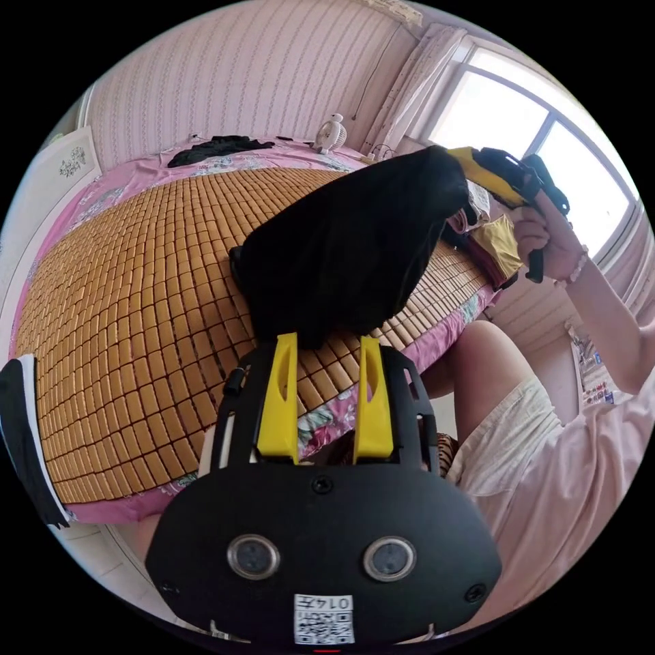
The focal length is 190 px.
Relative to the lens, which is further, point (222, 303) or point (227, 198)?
point (227, 198)

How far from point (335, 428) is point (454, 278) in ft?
1.95

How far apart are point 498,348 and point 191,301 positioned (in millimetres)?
634

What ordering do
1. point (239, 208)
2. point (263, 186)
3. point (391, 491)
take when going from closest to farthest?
point (391, 491) < point (239, 208) < point (263, 186)

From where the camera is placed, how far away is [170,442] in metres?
0.17

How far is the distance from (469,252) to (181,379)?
1044 mm

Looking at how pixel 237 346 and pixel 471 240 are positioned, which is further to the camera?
pixel 471 240

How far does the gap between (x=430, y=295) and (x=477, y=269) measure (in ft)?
1.63

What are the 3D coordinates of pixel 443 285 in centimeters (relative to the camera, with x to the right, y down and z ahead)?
(33.4, -14.4, 49.9)

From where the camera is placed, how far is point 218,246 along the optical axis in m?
0.34

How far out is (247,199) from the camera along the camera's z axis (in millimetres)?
459

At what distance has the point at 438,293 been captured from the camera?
18.46 inches

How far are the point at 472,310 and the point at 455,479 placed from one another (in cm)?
51.1

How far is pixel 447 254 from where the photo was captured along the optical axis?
2.079 ft

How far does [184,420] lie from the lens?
0.621 ft

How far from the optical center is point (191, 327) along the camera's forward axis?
24.7cm

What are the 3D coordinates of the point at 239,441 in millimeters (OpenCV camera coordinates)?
(-34, 40, 61)

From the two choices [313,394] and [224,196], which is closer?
[313,394]

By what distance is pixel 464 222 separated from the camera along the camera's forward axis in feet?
1.91

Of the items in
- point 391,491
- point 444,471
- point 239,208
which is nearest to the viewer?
point 391,491

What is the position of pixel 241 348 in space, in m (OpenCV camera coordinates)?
(-0.125, 0.020, 0.255)

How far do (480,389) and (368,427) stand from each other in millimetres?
397

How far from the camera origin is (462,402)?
13.69 inches
